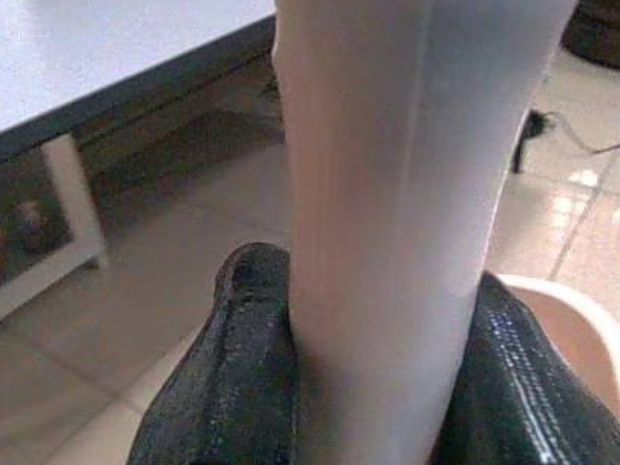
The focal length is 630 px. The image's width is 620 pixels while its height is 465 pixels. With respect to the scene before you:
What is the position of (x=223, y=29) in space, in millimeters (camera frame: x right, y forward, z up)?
(-69, 496, 160)

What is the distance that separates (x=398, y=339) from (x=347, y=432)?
0.016 m

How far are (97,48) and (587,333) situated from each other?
43.8 cm

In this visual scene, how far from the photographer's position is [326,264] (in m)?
0.062

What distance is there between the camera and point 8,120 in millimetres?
379

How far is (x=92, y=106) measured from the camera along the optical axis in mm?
412

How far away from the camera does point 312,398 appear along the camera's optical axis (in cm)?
7.2

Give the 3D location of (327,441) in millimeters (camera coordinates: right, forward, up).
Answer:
(2, 75, -25)

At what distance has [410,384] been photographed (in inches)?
2.70

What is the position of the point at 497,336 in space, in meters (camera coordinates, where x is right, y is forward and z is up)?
(0.022, 0.074, -0.012)

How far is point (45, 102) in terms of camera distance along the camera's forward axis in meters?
0.399

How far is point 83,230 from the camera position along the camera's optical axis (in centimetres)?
121.4

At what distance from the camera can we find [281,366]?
2.65 inches

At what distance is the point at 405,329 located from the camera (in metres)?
0.064

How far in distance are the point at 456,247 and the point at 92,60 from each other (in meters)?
0.449
